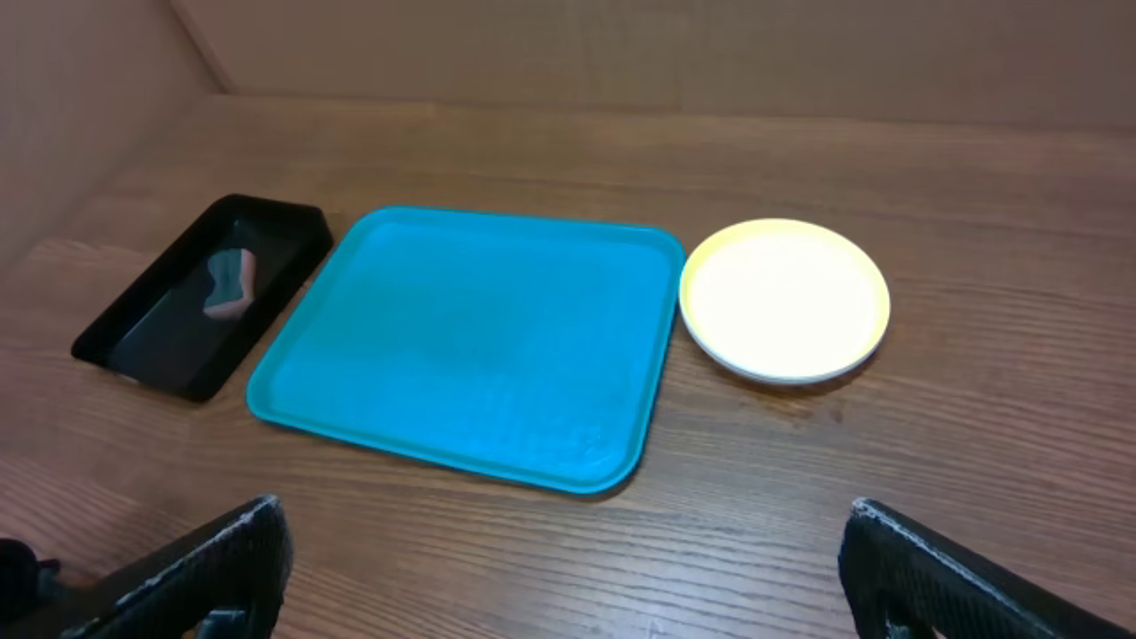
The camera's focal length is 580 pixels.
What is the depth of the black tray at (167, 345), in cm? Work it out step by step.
True size ≈ 26.9 cm
Edge pixels: (135, 378), (294, 204)
Apparent size = √((294 − 135)² + (378 − 204)²) = 236 px
Depth = focal length × true size / apparent size = 580 × 26.9 / 236 = 66.1 cm
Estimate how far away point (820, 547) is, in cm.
42.0
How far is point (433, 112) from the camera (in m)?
0.882
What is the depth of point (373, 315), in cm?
63.7
